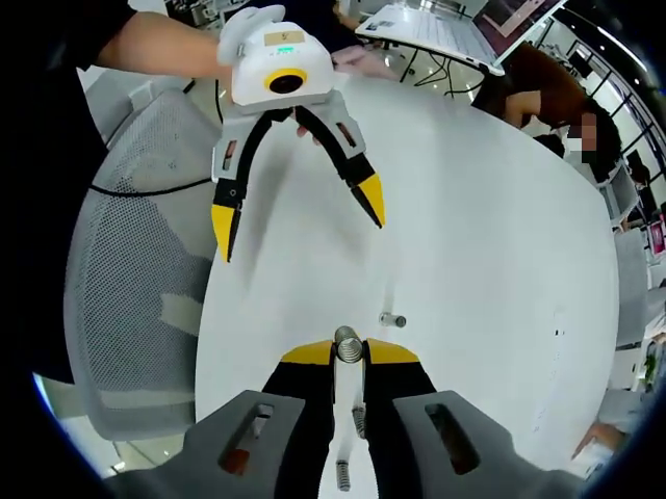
camera to point x=183, y=152 distance pls
Give it in centimetres. Roughly is fine. 20 cm
which of point x=348, y=81 and the spring at pixel x=349, y=344 does the camera see from farther away point x=348, y=81
Determine the distance from point x=503, y=385 to point x=348, y=81. Give it in centimetres. Roughly is fine. 62 cm
Point x=225, y=217 — depth in centimetres? Roughly is fine. 16 cm
How far off is point x=265, y=224 from whoever took this picture in centimetres? Roughly is fine. 27 cm
What's the distance from my viewpoint to point x=503, y=385 in centimetres? Roughly is fine. 21 cm
Which of point x=497, y=219 or point x=165, y=168 is the shorter distance from the camera? point x=165, y=168
